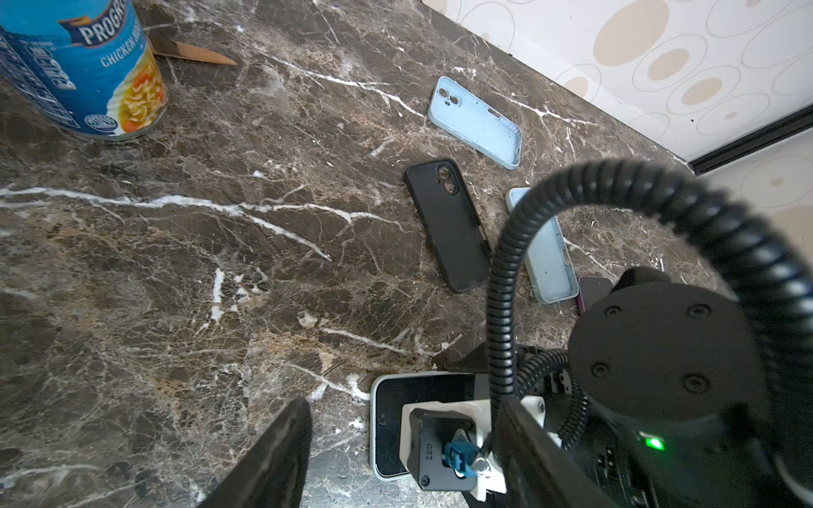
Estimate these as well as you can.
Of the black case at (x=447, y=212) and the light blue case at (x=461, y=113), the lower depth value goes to the black case.
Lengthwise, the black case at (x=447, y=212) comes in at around 150 mm.
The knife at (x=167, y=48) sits 265 mm from the camera.
